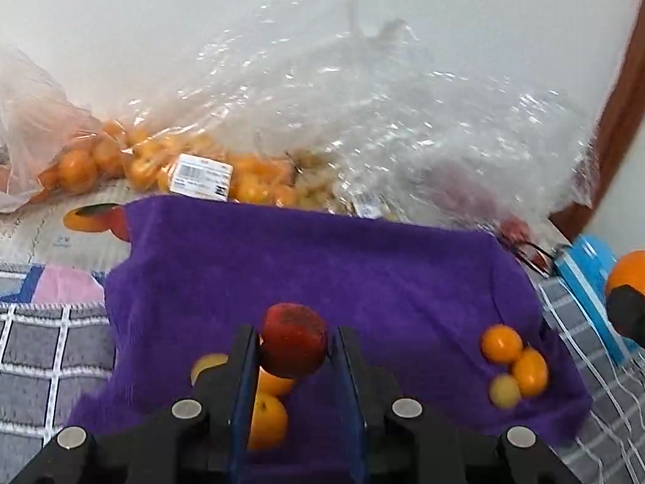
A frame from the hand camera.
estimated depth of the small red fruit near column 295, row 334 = 11 centimeters
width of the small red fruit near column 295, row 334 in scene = 2 centimeters
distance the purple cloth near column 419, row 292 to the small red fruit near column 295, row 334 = 23 centimeters
